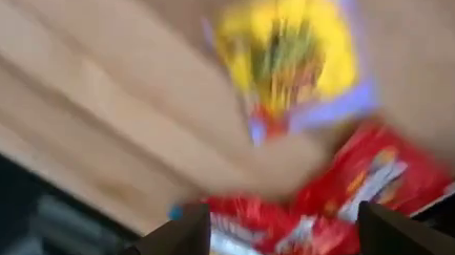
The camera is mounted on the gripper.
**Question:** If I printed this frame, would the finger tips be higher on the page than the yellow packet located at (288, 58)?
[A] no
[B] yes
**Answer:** A

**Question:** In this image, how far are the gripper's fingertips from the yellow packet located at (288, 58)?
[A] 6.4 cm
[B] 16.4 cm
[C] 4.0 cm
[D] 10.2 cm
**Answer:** D

